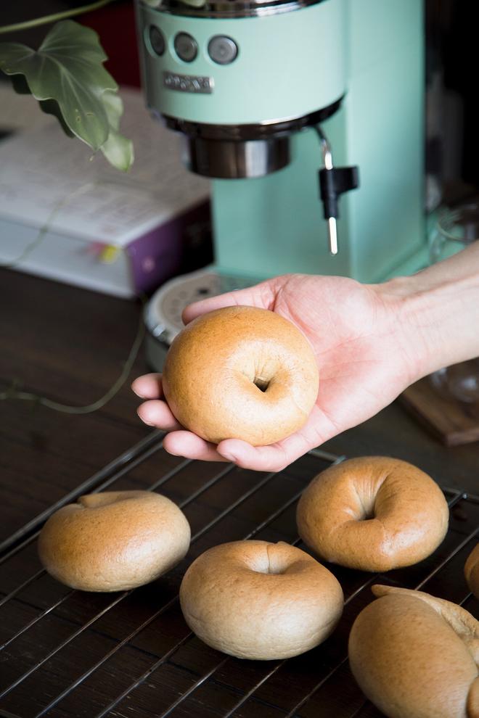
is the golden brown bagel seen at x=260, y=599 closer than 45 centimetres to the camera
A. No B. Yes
A
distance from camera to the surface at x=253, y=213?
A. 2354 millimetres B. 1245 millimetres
B
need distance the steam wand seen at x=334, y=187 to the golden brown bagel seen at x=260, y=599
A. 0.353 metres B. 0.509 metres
A
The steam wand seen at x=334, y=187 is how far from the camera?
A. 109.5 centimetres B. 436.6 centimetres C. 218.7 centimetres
A
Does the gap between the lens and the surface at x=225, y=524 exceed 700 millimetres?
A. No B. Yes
B
